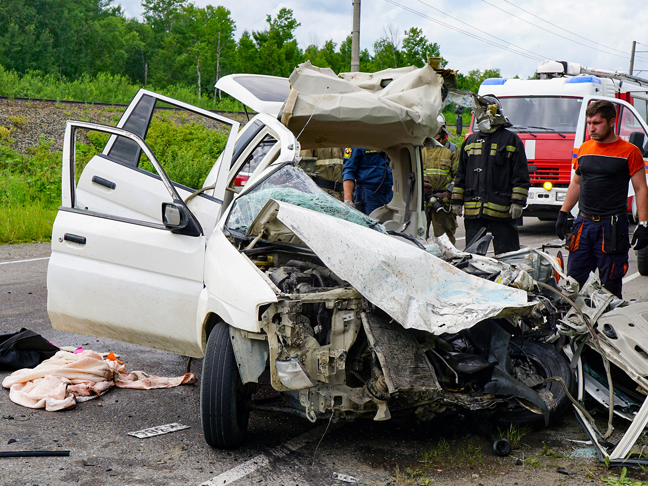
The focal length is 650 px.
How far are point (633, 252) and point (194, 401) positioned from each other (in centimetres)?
874

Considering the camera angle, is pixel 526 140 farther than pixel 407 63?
No

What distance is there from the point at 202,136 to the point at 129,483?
16921 mm

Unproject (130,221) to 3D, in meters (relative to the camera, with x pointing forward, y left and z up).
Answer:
(4.30, 1.27, 0.14)

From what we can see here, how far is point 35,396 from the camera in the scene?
13.3 ft

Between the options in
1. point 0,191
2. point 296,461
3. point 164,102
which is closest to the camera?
point 296,461

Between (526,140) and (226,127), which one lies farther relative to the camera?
(526,140)

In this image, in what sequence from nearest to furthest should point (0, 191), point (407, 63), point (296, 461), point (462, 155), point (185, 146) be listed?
point (296, 461) < point (462, 155) < point (0, 191) < point (185, 146) < point (407, 63)

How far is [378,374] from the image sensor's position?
311 cm

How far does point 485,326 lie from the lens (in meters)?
3.47

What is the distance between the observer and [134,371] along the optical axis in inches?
182

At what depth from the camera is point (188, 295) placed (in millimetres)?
3942

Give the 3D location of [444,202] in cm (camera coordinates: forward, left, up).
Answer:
(752, -141, 47)

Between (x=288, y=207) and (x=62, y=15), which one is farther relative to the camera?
(x=62, y=15)

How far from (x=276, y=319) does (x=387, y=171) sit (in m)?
4.33

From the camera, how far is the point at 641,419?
10.7 feet

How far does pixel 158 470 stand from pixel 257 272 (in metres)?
1.07

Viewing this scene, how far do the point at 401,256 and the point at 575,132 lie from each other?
857 centimetres

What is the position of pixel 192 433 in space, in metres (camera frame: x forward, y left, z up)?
(3.67, 0.74, -1.07)

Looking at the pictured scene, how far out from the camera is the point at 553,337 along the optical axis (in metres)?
3.77

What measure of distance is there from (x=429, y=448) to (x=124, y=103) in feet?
91.6

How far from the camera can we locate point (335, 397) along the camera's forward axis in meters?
3.11

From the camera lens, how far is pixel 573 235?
216 inches
